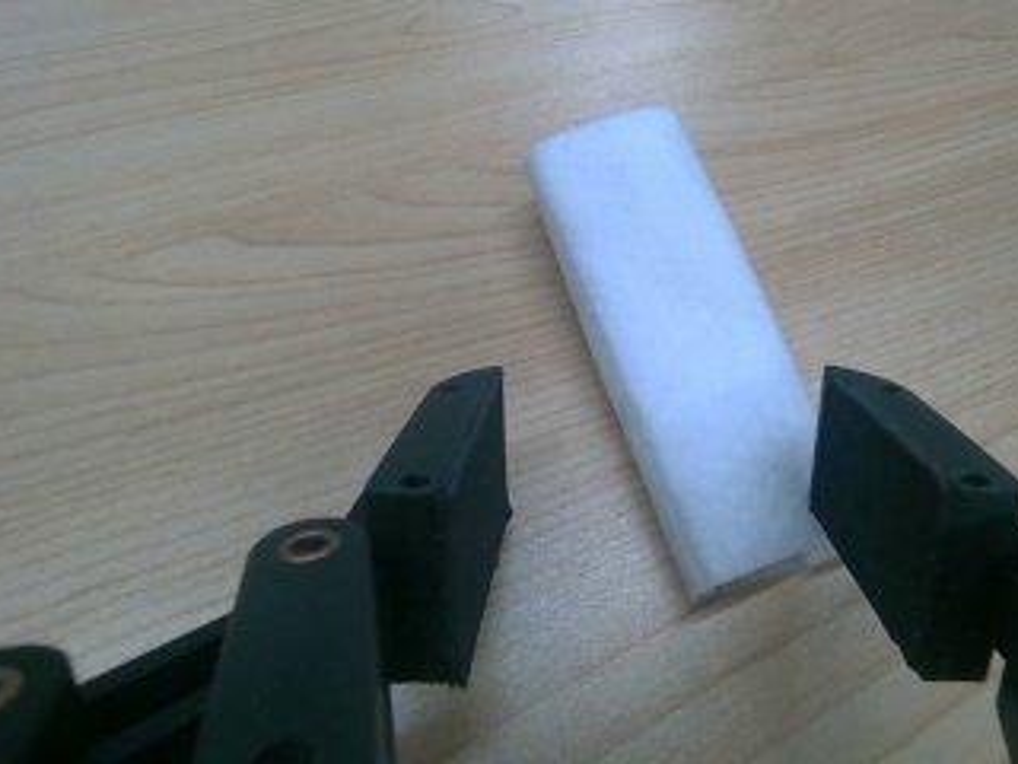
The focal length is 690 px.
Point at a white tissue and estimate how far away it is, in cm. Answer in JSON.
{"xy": [701, 377], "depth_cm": 11.4}
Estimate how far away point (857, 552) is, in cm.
8.2
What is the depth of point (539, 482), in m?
0.116
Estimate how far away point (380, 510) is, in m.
0.069
